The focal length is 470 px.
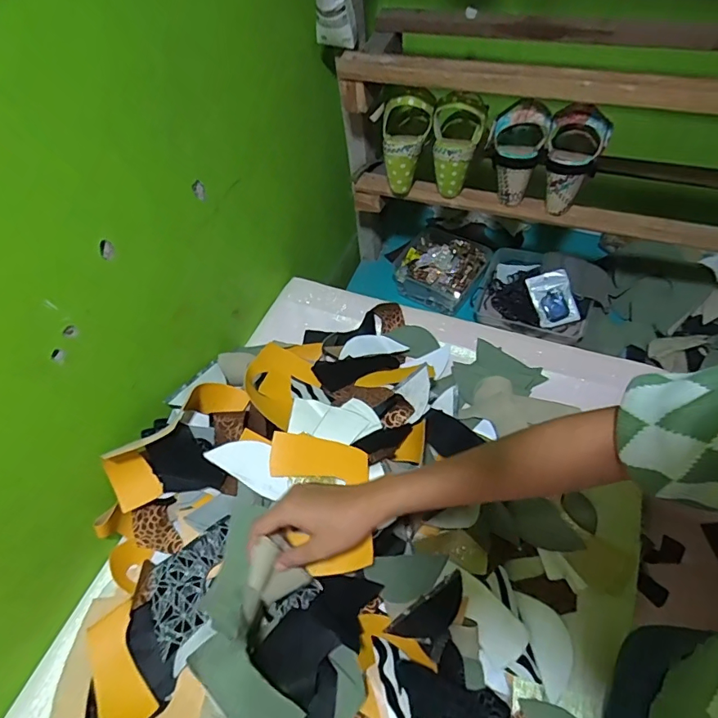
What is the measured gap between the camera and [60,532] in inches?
20.81

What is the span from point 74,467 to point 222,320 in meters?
0.28

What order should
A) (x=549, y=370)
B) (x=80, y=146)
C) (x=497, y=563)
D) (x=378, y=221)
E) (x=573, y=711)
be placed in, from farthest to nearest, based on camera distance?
(x=378, y=221) → (x=549, y=370) → (x=497, y=563) → (x=573, y=711) → (x=80, y=146)

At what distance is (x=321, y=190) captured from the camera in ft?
3.00

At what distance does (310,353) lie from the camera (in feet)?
2.38

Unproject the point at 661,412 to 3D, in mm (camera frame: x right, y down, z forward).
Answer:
(211, 37, 329)

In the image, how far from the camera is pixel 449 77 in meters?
0.63

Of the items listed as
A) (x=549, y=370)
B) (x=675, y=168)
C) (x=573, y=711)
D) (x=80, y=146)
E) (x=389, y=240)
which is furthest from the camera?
(x=389, y=240)

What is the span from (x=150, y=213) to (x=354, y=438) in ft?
1.12

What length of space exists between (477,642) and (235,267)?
57.3 cm

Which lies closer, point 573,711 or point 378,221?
point 573,711

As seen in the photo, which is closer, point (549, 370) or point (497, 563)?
point (497, 563)

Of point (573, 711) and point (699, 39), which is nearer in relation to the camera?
point (573, 711)

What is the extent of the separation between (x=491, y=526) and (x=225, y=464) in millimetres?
330

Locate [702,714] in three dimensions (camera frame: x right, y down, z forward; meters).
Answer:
(0.183, 0.189, 0.250)

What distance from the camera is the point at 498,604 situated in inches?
20.53

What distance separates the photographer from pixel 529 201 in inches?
29.21

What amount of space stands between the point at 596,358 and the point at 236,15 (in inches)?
27.09

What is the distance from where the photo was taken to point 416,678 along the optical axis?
0.47 metres

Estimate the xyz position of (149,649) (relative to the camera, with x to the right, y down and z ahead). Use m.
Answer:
(-0.239, 0.331, 0.536)

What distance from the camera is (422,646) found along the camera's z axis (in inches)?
19.10

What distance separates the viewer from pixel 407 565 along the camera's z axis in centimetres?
54.5

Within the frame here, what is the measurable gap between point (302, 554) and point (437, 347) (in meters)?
0.41
